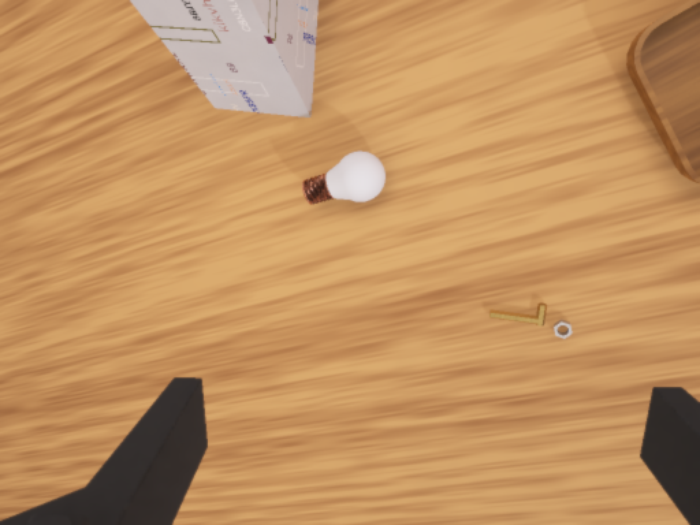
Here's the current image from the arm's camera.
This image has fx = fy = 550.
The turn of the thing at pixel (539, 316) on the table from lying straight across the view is 2 degrees.
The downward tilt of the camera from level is 68 degrees.
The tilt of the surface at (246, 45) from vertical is 31 degrees.
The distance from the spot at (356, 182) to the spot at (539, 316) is 13.8 cm.
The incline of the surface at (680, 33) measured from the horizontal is 0 degrees.
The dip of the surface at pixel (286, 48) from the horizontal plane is 90 degrees.
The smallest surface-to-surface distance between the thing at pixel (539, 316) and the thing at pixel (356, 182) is 10.1 cm.
